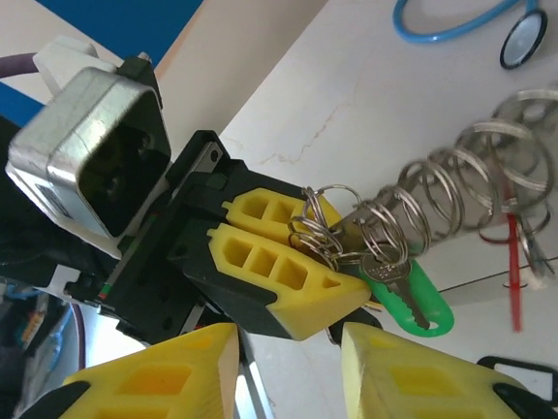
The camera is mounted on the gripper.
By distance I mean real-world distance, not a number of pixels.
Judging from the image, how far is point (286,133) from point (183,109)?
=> ~23.0 centimetres
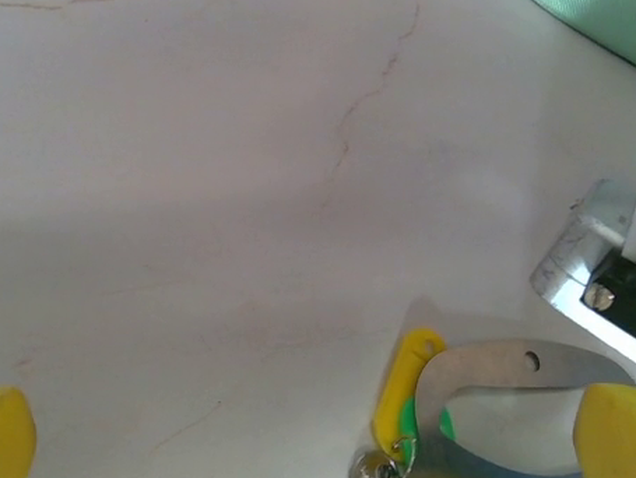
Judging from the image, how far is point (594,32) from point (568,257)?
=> ~27.7 centimetres
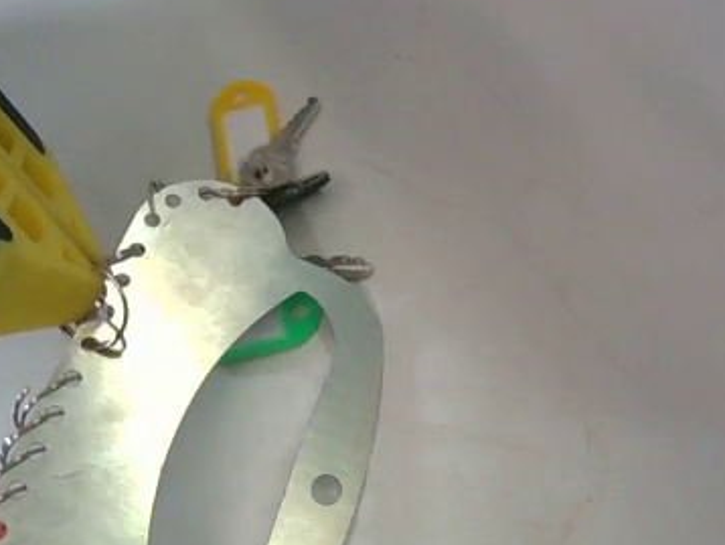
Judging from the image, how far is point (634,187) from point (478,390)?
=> ~8.2 centimetres
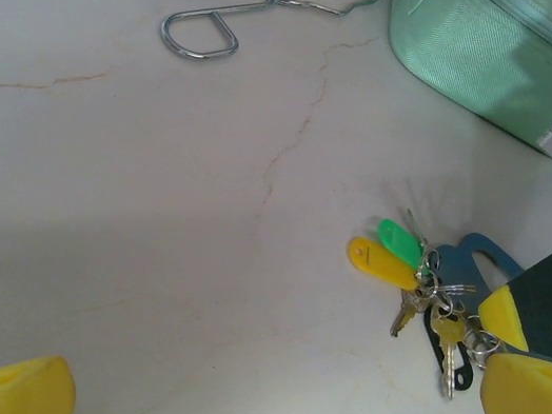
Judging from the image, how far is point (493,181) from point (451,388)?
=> ~17.8 centimetres
